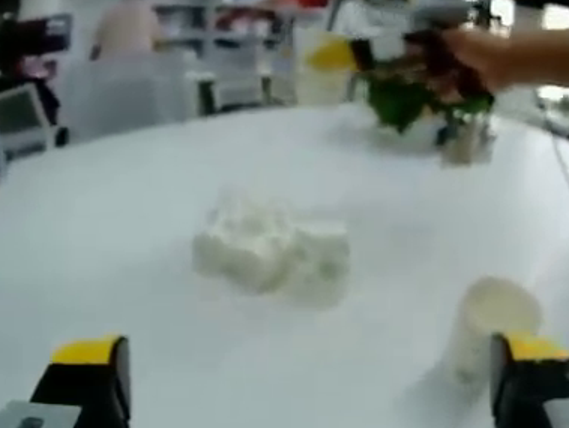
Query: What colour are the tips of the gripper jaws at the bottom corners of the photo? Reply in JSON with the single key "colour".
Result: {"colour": "yellow"}
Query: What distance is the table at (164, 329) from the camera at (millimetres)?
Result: Approximately 295 mm
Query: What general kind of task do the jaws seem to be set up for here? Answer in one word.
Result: Grasping
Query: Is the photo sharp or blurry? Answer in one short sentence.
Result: The photo is blurry.
